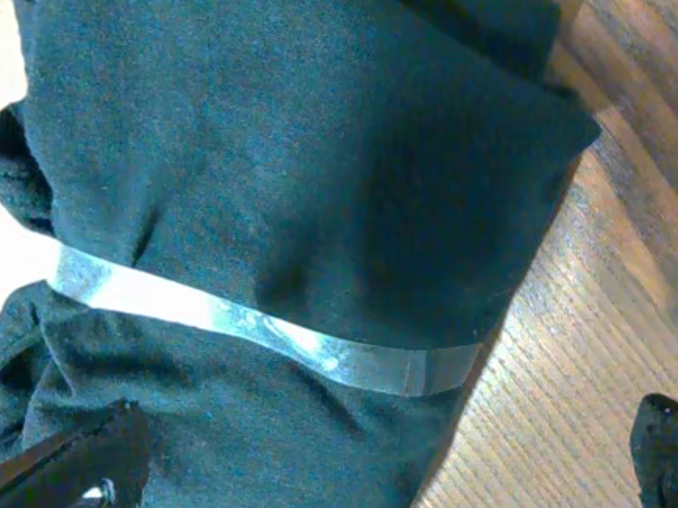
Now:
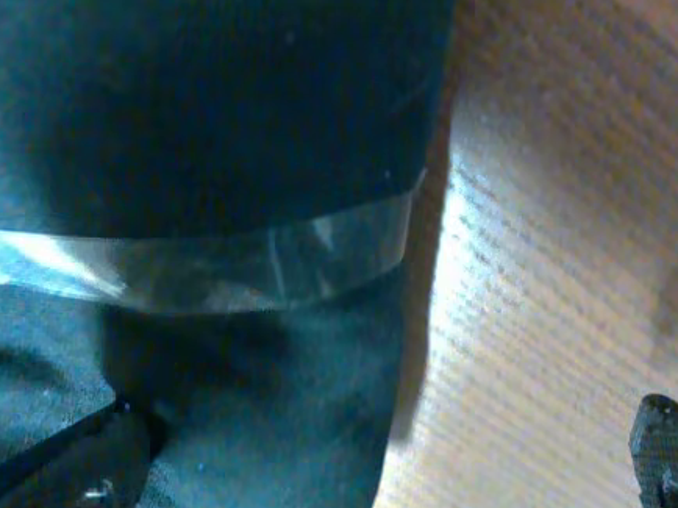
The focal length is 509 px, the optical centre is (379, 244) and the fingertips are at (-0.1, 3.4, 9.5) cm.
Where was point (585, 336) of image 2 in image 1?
[562, 461]
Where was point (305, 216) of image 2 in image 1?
[434, 346]
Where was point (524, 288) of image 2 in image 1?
[529, 417]
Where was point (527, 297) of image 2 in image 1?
[530, 424]
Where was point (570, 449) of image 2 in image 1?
out of view
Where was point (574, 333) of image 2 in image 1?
[555, 457]
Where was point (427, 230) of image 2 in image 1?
[479, 365]
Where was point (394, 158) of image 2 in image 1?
[481, 323]
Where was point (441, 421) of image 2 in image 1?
[445, 502]
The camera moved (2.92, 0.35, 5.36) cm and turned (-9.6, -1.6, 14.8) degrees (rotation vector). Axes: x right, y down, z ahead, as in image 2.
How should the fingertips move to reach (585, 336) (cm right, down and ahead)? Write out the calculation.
In image 1: (562, 461)
Lens distortion: small, but the shift is too small to rely on once the turn is undone
Depth ≈ 10.9 cm
Right of the camera = (x - centre x) * depth / focal length = (585 - 379) * 10.9 / 509 = 4.4 cm
Down from the camera = (y - centre y) * depth / focal length = (336 - 244) * 10.9 / 509 = 2.0 cm
From the fingertips = (right, down, depth) - fingertips = (4.4, 2.0, 10.9) - (-0.1, 3.4, 9.5) = (4.5, -1.4, 1.4) cm
Between the fingers? no
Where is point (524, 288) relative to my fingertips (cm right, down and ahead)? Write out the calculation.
In image 1: (529, 417)
Lens distortion: small
With the camera's turn undone = (529, 417) rotated by (9.6, 1.6, -14.8) degrees = (567, 284)
Shift in x = 567 - 524 = 43 px
Pixels from centre = 567 - 379 = 188 px
Depth = (focal length * move right - pixels from centre * move ahead) / shift = (509 * 2.92 - 188 * 5.36) / 43 = (1486.28 - 1007.68) / 43 = 478.6 / 43 = 11.1 cm
Right of the camera = (x - centre x) * depth / focal length = (524 - 379) * 11.1 / 509 = 3.2 cm
Down from the camera = (y - centre y) * depth / focal length = (288 - 244) * 11.1 / 509 = 1.0 cm
From the fingertips = (right, down, depth) - fingertips = (3.2, 1.0, 11.1) - (-0.1, 3.4, 9.5) = (3.3, -2.4, 1.6) cm
Between the fingers? no
